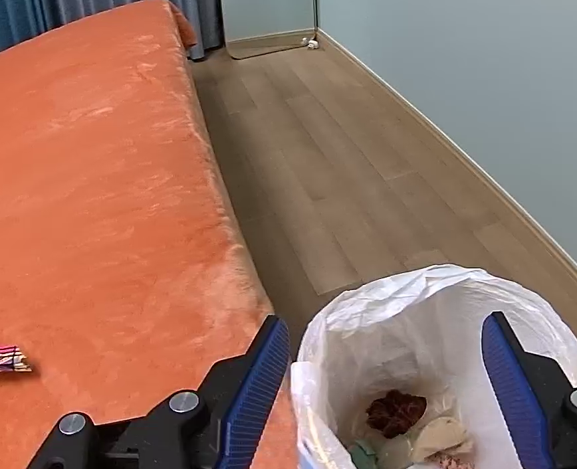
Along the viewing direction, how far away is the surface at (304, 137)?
around 56.4 inches
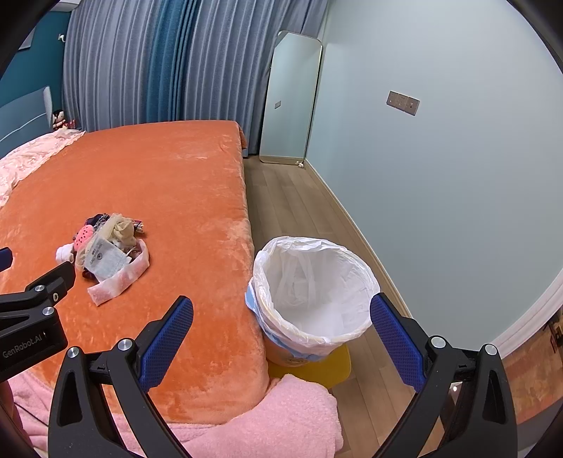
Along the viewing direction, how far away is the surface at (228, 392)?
around 10.1 inches
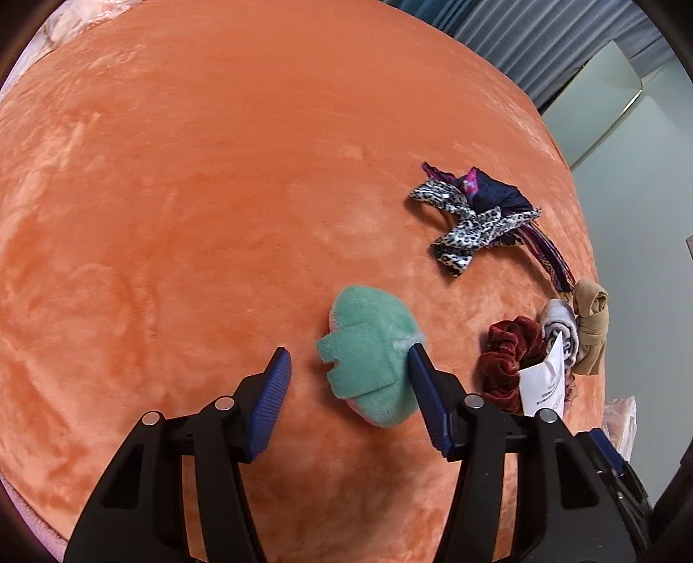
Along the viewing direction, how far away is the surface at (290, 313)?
around 5.4 inches
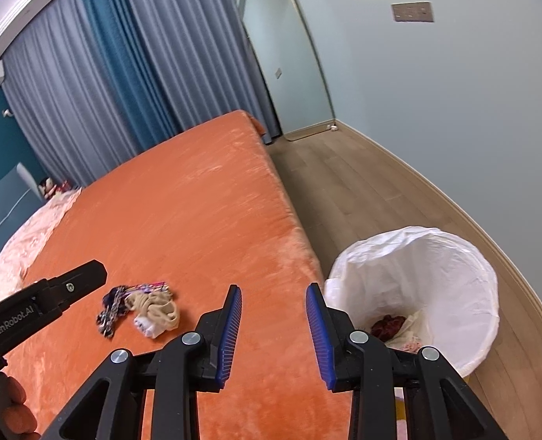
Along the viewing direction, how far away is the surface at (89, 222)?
around 36.7 inches
